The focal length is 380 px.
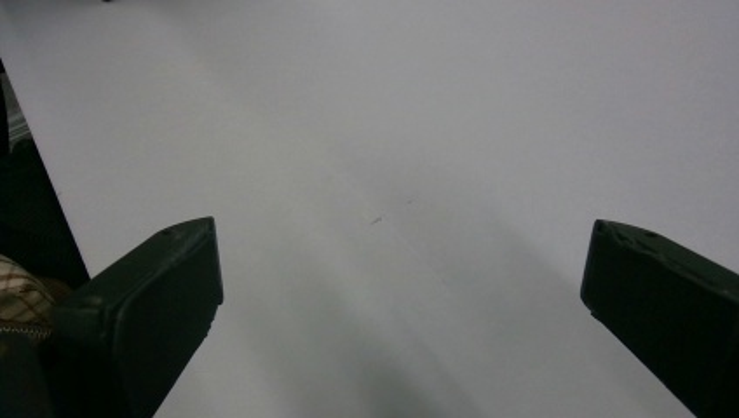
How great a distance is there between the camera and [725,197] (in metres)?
0.18

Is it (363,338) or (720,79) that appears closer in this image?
(363,338)

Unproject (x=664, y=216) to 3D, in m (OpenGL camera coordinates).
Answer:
(0.141, -0.004, -0.179)

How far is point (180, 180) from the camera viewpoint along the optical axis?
20.4cm

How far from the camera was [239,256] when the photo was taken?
177 mm

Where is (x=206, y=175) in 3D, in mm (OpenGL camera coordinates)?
(-88, 18, -205)

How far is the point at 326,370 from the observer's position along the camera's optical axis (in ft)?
0.49

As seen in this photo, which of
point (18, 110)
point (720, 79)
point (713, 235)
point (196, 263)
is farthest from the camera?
point (18, 110)

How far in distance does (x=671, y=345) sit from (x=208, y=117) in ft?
0.77

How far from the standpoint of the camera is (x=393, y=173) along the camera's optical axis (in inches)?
7.84

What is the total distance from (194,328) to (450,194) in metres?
0.14

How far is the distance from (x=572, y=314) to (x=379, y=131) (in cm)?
13.2

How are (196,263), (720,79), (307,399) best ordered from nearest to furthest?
(196,263) → (307,399) → (720,79)

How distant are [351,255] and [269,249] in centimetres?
3.9

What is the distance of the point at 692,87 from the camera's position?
222mm

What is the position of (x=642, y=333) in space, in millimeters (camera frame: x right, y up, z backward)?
(56, -26, -77)

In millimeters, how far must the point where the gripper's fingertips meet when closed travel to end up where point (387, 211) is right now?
75

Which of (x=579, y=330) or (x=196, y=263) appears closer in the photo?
(x=196, y=263)

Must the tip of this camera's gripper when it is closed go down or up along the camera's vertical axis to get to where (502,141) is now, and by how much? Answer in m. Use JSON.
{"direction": "up", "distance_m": 0.043}

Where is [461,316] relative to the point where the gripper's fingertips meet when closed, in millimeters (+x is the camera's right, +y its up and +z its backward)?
(30, -38, -46)

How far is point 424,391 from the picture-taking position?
14.4cm

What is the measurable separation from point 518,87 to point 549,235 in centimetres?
10.2

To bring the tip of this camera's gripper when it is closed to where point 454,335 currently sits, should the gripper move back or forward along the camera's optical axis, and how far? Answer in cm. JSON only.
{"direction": "forward", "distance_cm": 4.2}

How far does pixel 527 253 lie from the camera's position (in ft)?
0.56

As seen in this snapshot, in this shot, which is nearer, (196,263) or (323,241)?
(196,263)

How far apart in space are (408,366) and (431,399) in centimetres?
1.4

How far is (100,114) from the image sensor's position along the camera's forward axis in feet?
0.77
